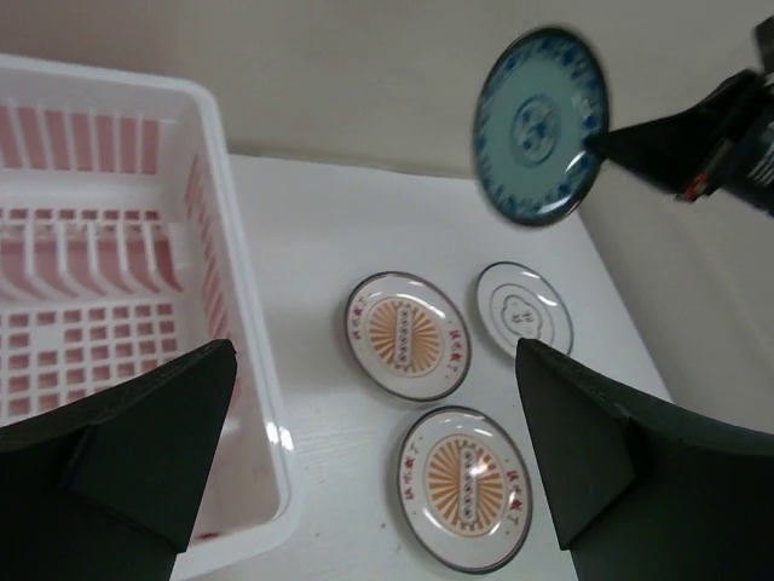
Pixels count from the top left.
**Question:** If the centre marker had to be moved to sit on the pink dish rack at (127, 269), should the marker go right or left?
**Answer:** left

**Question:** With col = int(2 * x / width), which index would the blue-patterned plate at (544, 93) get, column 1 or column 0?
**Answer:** column 1

